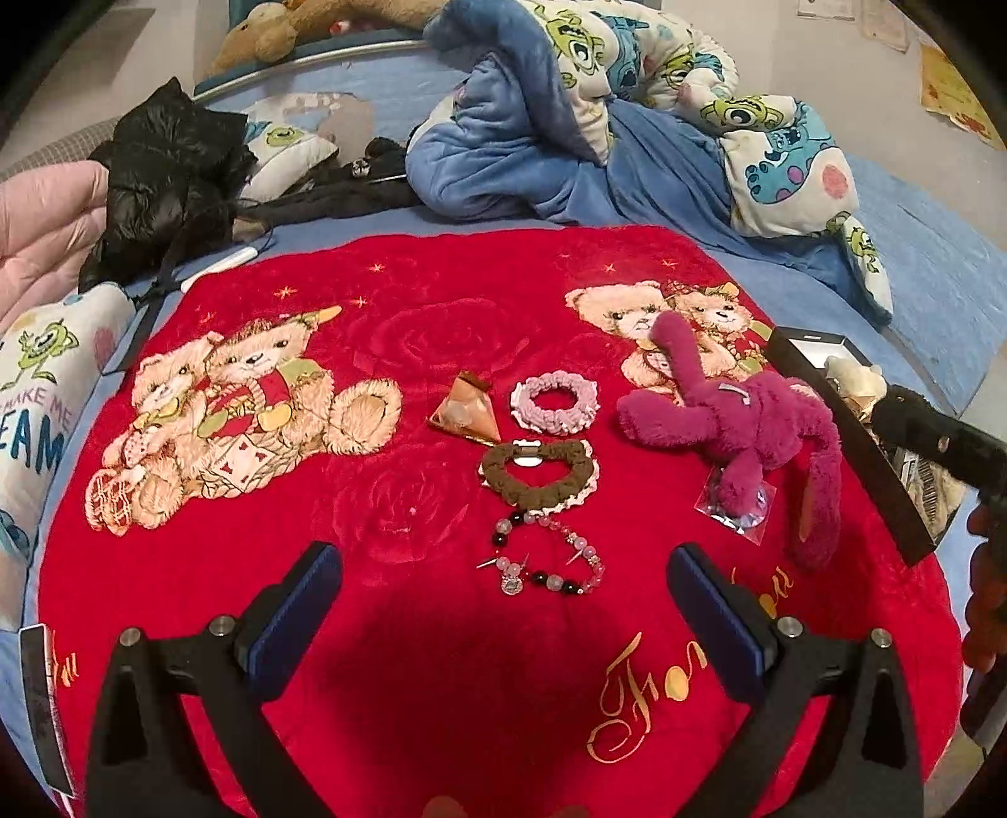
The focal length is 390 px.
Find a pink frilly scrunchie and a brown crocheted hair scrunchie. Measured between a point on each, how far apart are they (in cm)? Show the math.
Pink frilly scrunchie: pixel (551, 421), depth ≈ 31.0 cm
Brown crocheted hair scrunchie: pixel (568, 493), depth ≈ 26.1 cm
Difference across the image ≈ 5.0 cm
Depth difference = 31.0 − 26.1 = 4.9 cm
Distance = √(difference across the image² + depth difference²) = √(5.0² + 4.9²) = 7.0 cm
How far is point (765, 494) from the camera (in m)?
0.268
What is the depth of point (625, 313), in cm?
45.1
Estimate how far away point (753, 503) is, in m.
0.245
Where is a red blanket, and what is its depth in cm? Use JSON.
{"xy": [533, 703], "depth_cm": 17.7}
